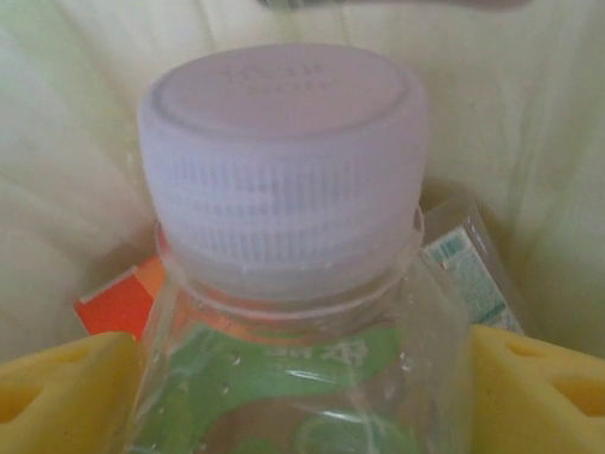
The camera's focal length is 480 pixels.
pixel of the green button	green button not found
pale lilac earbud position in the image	not visible
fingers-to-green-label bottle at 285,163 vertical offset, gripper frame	45 mm up
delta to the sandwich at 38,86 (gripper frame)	not visible
